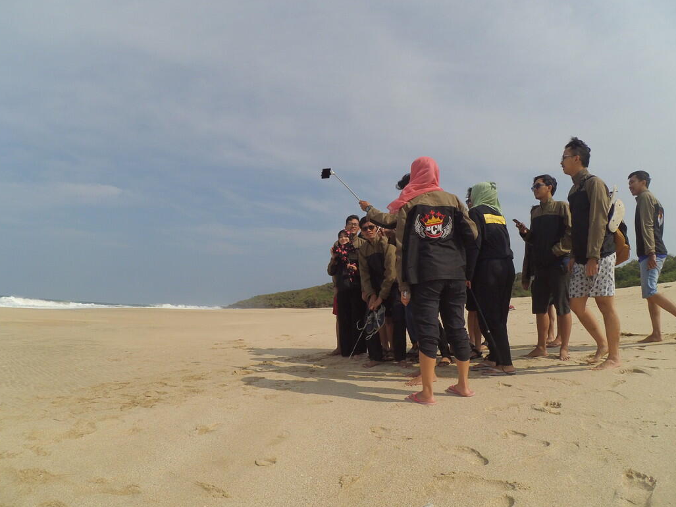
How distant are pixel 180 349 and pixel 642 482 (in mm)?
6747

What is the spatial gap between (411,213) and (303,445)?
2.14 m

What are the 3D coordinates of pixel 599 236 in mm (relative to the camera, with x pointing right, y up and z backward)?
(2519, 170, -4627)

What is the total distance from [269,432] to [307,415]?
1.28ft

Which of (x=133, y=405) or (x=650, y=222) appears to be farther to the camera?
(x=650, y=222)

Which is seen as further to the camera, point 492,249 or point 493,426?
point 492,249

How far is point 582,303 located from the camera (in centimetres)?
486

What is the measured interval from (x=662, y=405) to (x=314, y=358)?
437 centimetres

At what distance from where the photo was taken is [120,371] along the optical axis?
228 inches

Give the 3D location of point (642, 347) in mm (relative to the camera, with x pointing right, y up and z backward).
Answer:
(3511, -1078, -5606)

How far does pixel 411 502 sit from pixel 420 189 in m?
2.76

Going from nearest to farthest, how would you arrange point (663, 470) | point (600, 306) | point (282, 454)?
1. point (663, 470)
2. point (282, 454)
3. point (600, 306)

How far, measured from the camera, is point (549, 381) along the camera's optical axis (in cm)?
425

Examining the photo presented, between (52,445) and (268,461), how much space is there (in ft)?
4.91

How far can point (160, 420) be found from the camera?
3.58 metres

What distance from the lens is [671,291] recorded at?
11373 millimetres

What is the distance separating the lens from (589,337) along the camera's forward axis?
728 cm

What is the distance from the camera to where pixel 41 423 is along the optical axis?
11.8 feet

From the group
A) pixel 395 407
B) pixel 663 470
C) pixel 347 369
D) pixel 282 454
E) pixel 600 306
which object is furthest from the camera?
pixel 347 369

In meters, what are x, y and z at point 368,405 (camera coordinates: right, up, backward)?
(0.24, -1.20, -3.82)

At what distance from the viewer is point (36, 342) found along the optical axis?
7884 mm

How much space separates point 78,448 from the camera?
10.2 feet
